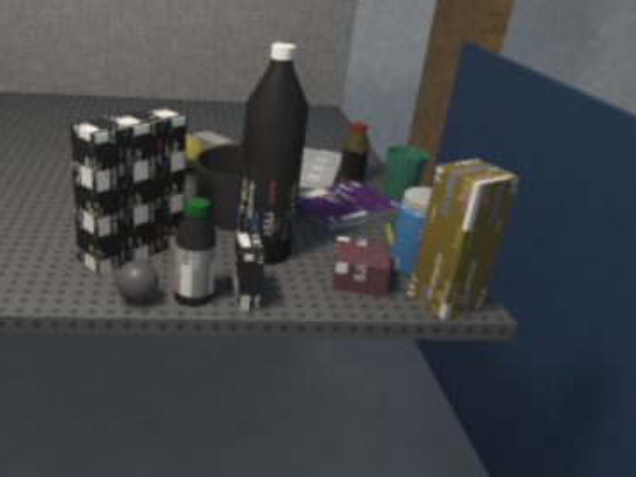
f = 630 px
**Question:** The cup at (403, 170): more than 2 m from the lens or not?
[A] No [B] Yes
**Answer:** [A]

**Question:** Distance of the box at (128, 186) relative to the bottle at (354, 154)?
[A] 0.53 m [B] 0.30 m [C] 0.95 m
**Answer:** [A]

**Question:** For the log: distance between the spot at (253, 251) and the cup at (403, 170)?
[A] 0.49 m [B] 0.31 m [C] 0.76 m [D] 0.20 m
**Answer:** [A]

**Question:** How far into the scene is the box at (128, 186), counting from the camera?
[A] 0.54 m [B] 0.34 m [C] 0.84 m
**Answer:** [C]

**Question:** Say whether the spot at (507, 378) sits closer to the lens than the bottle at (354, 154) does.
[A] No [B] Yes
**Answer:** [A]

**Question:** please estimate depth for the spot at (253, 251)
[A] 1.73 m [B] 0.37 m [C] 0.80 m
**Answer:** [C]

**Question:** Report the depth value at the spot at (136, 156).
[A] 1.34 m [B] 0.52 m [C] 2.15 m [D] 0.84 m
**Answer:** [D]

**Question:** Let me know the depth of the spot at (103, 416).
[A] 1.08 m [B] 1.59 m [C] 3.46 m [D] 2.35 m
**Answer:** [B]

